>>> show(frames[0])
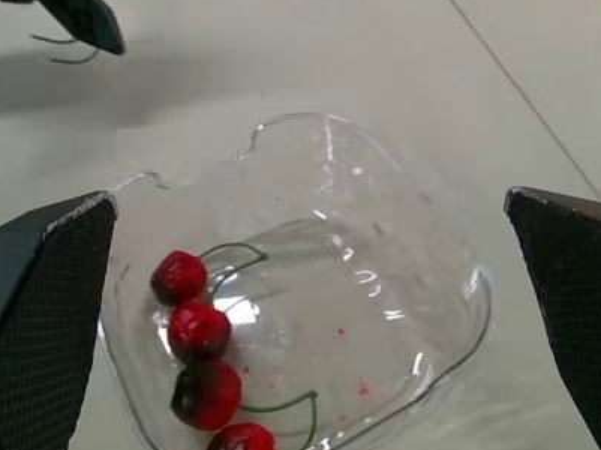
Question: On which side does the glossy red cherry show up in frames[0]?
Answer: left

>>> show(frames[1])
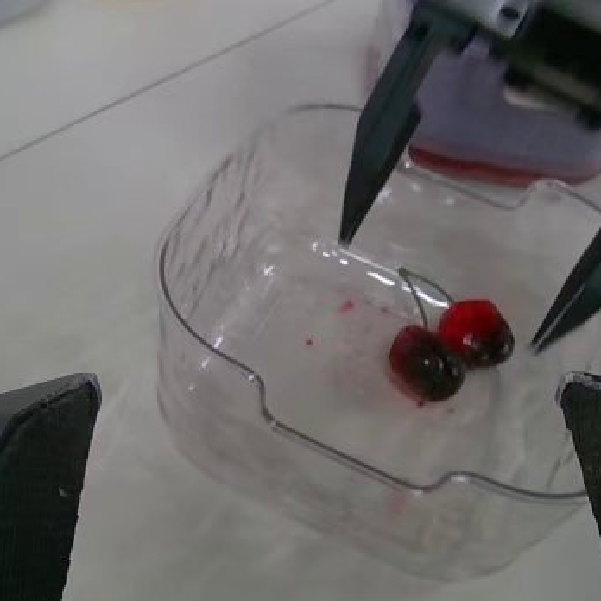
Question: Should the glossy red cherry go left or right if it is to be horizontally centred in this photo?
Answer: left

